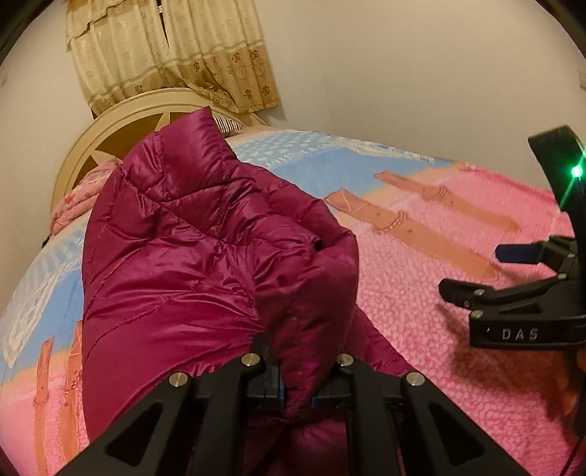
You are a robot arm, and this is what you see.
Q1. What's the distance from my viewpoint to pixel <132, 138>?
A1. about 127.7 centimetres

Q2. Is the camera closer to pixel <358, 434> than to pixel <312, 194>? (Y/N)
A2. Y

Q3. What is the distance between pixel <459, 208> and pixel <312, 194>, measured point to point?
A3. about 24.5 centimetres

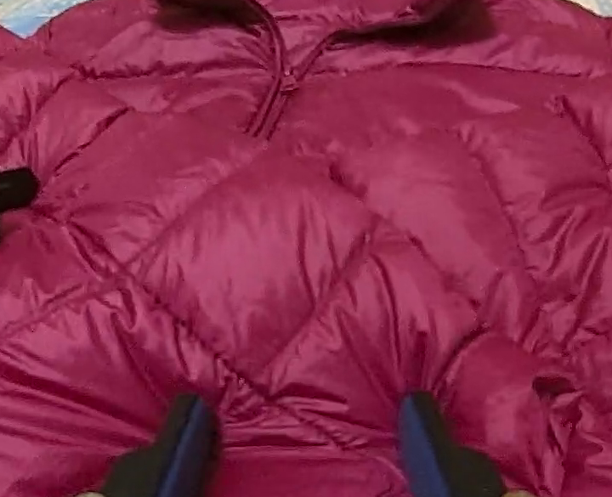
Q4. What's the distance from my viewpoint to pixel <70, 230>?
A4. about 14.5 centimetres

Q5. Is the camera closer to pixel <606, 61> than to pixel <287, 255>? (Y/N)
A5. N

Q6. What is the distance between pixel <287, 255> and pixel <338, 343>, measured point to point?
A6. about 2.6 centimetres

